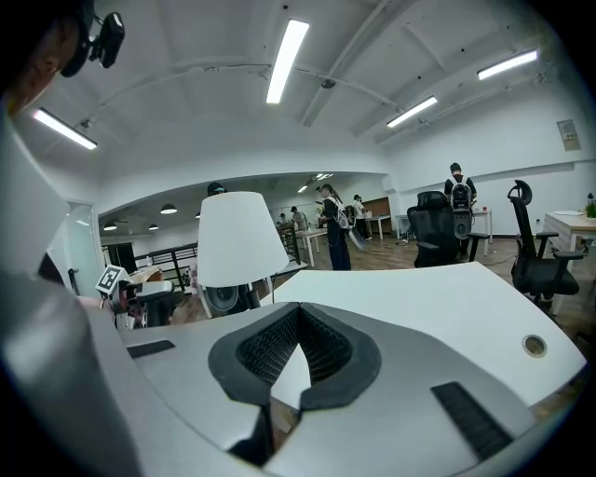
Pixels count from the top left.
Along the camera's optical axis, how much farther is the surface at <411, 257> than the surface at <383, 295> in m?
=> Roughly 1.92 m farther from the camera.
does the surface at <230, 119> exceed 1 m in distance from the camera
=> yep
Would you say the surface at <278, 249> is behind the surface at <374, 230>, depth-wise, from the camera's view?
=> nope
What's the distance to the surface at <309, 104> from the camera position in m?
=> About 2.45 m from the camera.
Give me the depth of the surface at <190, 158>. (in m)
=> That's 2.29 m.
